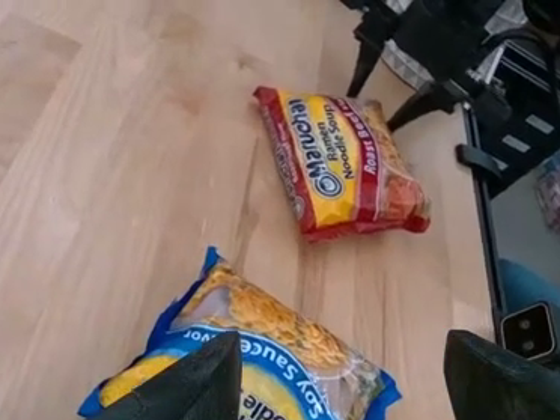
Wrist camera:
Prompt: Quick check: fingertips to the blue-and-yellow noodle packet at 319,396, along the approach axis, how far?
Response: 4.5in

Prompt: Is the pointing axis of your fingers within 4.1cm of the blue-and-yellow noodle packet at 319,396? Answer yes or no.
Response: No

